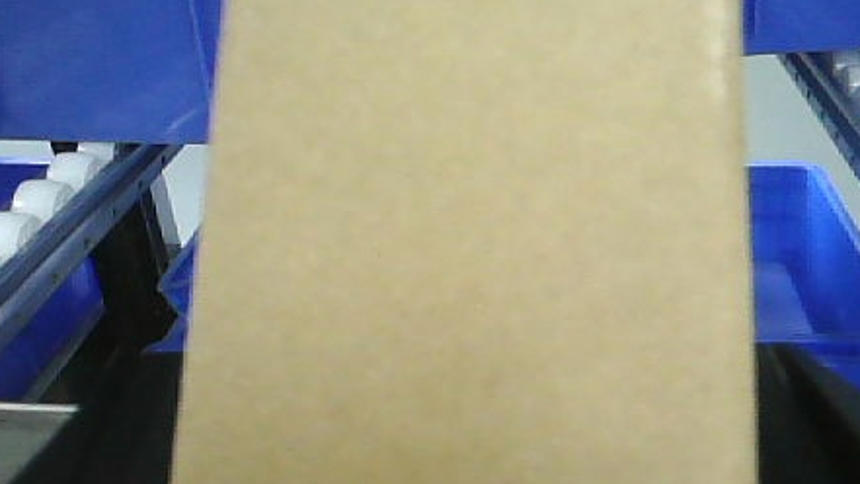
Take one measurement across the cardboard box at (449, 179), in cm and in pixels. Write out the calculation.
Actual size: about 4.4 cm
Opposite edges: (209, 179), (745, 179)
Size in the image = 745 - 209 = 536 px
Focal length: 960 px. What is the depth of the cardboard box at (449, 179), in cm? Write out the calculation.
Depth = focal length * actual size / size in the image = 960 * 4.4 / 536 = 7.9 cm
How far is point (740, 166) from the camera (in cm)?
7.8
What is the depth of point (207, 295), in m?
0.079
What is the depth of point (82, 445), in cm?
8.9
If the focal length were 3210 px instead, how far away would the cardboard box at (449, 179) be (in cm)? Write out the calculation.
Depth = focal length * actual size / size in the image = 3210 * 4.4 / 536 = 26.4 cm
